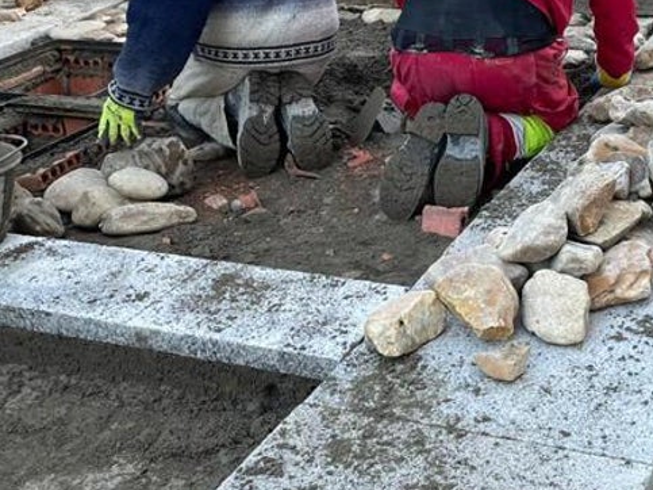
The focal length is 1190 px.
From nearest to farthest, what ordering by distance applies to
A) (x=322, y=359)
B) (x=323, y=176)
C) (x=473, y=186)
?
(x=322, y=359) → (x=473, y=186) → (x=323, y=176)

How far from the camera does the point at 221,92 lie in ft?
14.0

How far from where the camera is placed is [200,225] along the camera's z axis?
3753 millimetres

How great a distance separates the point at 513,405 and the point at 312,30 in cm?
214

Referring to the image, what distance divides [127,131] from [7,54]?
6.02 feet

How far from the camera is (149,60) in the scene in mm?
3795

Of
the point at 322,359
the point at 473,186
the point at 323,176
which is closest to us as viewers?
the point at 322,359

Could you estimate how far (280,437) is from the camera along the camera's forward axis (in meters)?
2.28

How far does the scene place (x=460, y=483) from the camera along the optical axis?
2.08 m

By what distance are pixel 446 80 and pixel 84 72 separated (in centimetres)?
252

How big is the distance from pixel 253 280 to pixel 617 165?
94 centimetres

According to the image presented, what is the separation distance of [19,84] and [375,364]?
3.20 metres

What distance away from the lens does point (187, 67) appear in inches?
167

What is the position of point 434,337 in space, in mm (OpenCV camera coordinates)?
(233, 198, 2540)

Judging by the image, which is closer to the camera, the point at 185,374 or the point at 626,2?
the point at 185,374

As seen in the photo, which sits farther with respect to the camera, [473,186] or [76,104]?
[76,104]

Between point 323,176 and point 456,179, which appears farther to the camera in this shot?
point 323,176

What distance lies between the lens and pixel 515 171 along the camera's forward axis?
3750 mm

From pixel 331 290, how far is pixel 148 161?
1251 millimetres

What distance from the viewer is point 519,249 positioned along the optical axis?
8.62 feet

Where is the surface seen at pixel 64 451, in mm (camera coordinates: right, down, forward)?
(-558, 444, 2661)

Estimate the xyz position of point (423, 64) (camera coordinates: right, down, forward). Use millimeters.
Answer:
(297, -548, 3596)

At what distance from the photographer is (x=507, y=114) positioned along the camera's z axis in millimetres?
3618
